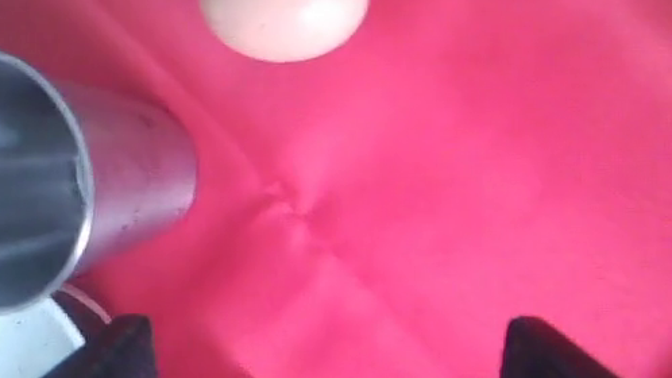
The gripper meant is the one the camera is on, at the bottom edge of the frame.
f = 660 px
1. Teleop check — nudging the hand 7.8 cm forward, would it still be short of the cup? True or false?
True.
